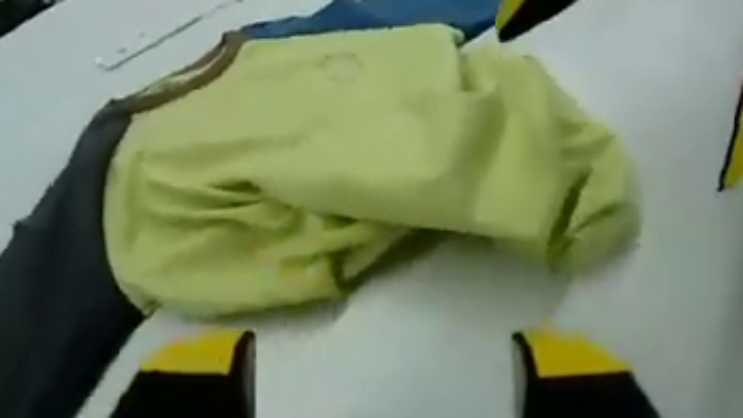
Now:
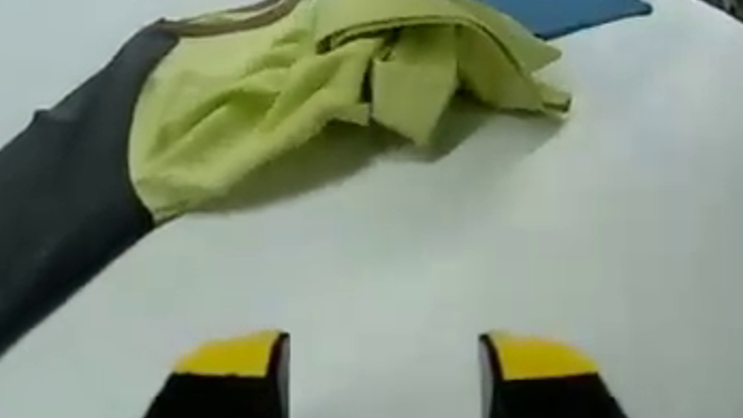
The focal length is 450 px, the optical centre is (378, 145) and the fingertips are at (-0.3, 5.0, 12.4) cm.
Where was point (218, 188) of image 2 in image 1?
[199, 266]
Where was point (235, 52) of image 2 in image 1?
[189, 117]
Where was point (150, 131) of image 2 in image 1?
[122, 221]
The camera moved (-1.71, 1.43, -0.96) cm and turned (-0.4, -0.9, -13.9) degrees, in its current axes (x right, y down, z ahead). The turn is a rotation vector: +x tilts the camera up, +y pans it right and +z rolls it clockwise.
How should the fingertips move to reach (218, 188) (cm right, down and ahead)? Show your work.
In image 1: (199, 266)
Lens distortion: too large to triangulate
Estimated depth: about 19.8 cm
Right of the camera: about -7.4 cm
Down from the camera: about 2.0 cm
From the fingertips = (right, down, depth) - fingertips = (-7.4, 2.0, 19.8) - (-0.3, 5.0, 12.4) = (-7.1, -3.0, 7.4) cm
Between the fingers? no
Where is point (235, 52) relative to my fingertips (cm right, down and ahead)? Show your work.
In image 1: (189, 117)
Lens distortion: too large to triangulate
Estimated depth: about 30.9 cm
Right of the camera: about -10.3 cm
Down from the camera: about -6.7 cm
From the fingertips = (right, down, depth) - fingertips = (-10.3, -6.7, 30.9) - (-0.3, 5.0, 12.4) = (-10.0, -11.7, 18.5) cm
Between the fingers? no
